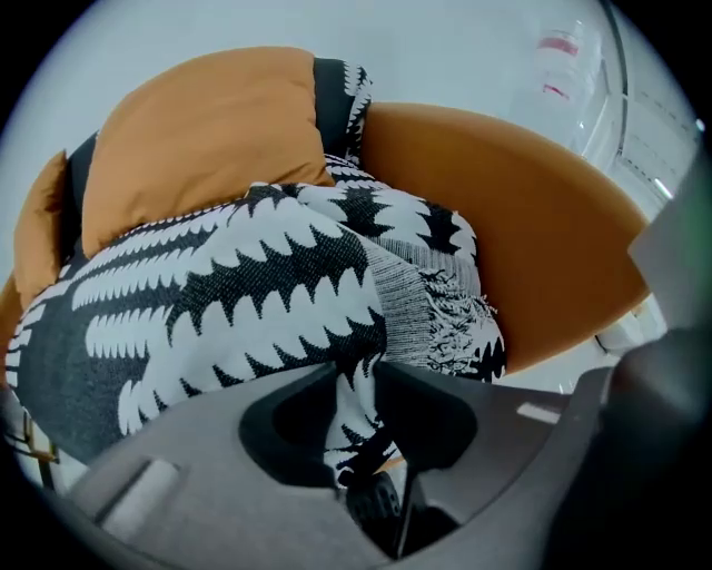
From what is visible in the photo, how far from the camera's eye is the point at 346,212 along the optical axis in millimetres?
116

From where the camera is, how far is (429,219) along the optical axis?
12.3 cm

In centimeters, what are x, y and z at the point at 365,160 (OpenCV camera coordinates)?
(2.3, -30.1, 35.6)

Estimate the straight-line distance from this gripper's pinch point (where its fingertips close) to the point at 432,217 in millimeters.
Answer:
120

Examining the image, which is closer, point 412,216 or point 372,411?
point 372,411

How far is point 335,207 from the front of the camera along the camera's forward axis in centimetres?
11.7

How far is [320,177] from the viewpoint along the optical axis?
220 mm

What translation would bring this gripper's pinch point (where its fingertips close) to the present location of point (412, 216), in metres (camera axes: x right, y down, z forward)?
(0.035, -0.105, 0.010)

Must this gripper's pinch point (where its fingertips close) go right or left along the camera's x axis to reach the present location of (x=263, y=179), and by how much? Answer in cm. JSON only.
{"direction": "left", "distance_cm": 13.4}

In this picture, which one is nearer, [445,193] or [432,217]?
[432,217]

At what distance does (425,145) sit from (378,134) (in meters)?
0.16

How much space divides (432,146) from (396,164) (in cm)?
8.8

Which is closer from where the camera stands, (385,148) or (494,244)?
(494,244)

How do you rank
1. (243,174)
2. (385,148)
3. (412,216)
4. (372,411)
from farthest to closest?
1. (385,148)
2. (243,174)
3. (412,216)
4. (372,411)

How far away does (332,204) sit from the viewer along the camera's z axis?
117 millimetres

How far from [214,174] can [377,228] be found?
23.2cm

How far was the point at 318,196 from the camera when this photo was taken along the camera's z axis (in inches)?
4.70

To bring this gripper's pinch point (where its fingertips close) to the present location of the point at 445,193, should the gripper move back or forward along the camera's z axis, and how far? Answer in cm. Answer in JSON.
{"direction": "forward", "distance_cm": 7.3}

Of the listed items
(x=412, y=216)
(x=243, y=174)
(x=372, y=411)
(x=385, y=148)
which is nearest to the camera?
(x=372, y=411)

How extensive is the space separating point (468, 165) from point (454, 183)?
2.8cm

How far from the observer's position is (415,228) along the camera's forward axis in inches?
4.79

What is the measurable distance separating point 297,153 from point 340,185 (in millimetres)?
82

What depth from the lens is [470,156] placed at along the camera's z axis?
13.7cm

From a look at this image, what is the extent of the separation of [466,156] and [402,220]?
0.435 feet

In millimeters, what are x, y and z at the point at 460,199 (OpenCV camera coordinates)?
(121, -98, 166)

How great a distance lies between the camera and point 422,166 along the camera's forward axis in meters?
0.21

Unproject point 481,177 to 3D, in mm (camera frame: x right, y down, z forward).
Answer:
(131, -111, 134)
